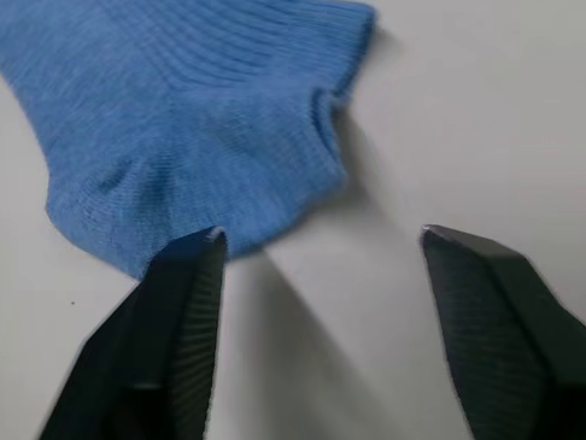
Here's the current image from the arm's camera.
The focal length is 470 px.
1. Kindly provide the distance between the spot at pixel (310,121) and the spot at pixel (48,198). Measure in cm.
7.7 cm
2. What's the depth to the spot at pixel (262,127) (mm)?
110 mm
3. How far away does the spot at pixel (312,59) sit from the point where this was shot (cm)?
11.9 cm
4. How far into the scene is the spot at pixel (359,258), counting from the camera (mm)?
108 mm
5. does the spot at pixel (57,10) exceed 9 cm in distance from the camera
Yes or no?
Yes
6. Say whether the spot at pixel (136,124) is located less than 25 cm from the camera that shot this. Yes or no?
Yes
